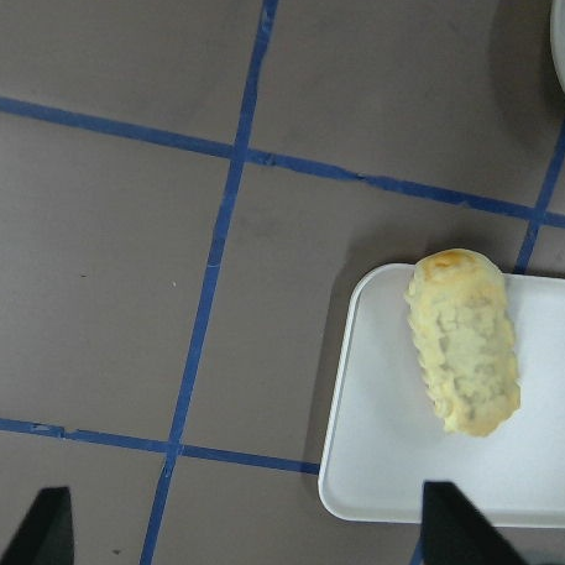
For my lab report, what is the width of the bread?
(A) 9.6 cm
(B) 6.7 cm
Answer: (B)
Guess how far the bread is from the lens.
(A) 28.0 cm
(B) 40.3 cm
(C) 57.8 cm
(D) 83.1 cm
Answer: (B)
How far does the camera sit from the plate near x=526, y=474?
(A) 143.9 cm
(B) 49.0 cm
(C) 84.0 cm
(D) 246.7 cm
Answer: (B)
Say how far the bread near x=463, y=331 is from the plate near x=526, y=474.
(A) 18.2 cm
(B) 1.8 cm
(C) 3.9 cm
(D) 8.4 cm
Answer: (A)
